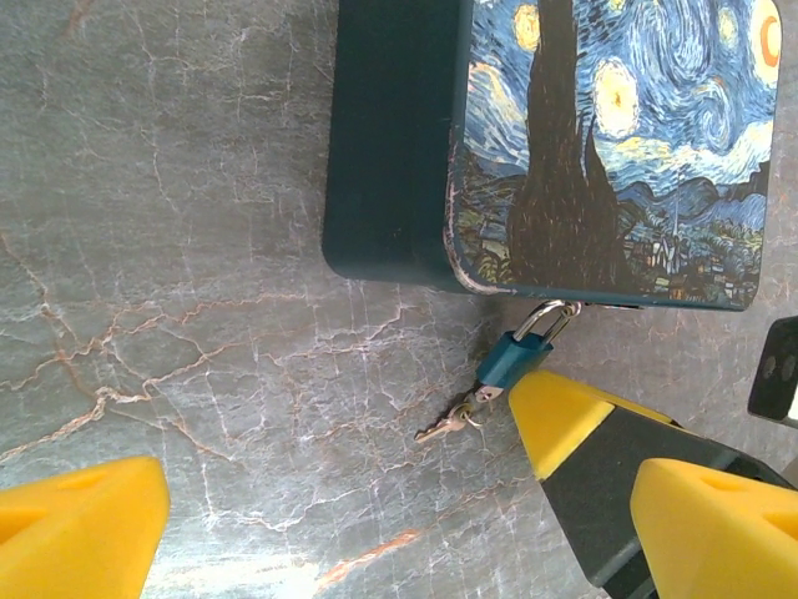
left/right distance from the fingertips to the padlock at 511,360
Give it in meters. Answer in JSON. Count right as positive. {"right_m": 0.045}
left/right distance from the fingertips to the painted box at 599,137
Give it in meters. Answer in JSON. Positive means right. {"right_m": 0.057}
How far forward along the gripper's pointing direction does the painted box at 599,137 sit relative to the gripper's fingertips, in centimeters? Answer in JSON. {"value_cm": 8.0}
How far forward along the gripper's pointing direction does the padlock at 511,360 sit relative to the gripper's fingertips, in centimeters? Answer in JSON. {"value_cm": 10.0}
